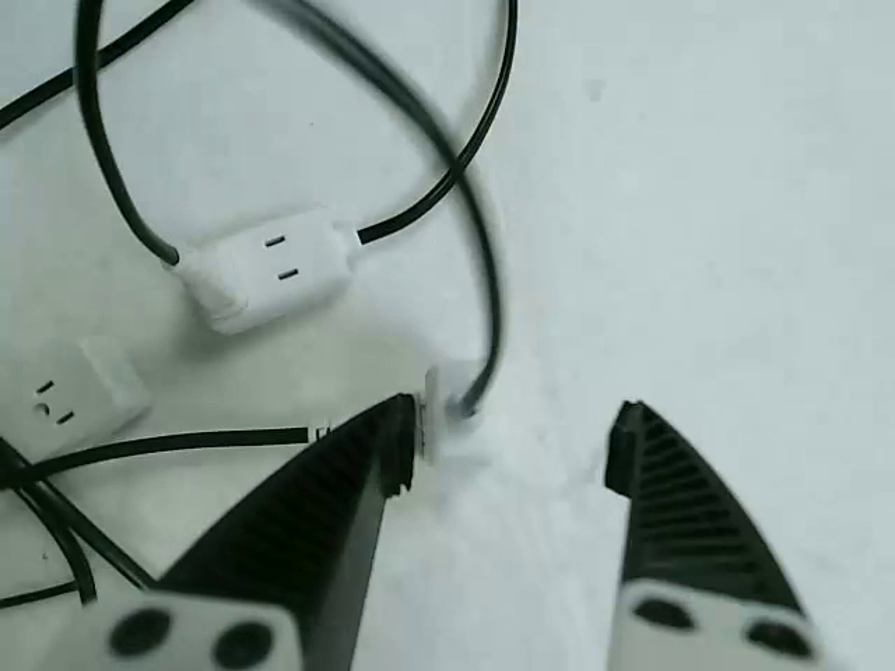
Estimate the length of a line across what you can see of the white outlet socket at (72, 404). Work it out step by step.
Actual span ≈ 3.3 cm
Opposite edges: (54, 344), (84, 445)
Span in pixels = √((84 − 54)² + (445 − 344)²) = 105 px
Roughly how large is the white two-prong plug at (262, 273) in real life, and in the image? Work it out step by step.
Actual span ≈ 5.8 cm
Opposite edges: (193, 297), (358, 241)
Span in pixels = √((358 − 193)² + (297 − 241)²) = 174 px
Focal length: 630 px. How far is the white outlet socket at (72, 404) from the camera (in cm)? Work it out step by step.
Depth = focal length × actual span / span in pixels = 630 × 3.3 / 105 = 19.8 cm
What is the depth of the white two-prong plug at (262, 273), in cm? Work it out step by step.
Depth = focal length × actual span / span in pixels = 630 × 5.8 / 174 = 21.0 cm
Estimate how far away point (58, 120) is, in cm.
22.0
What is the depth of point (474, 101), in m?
0.22
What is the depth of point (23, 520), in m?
0.21
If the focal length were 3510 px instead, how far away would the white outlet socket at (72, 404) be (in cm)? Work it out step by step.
Depth = focal length × actual span / span in pixels = 3510 × 3.3 / 105 = 110.3 cm
